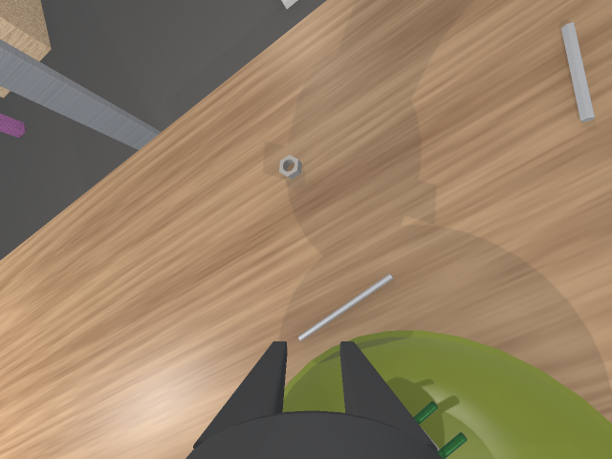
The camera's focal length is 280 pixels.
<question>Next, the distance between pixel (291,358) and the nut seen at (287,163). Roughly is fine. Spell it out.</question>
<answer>Fifteen centimetres</answer>
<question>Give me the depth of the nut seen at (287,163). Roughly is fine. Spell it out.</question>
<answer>Twenty-three centimetres</answer>
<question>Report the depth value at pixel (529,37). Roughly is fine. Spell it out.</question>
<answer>Nineteen centimetres</answer>
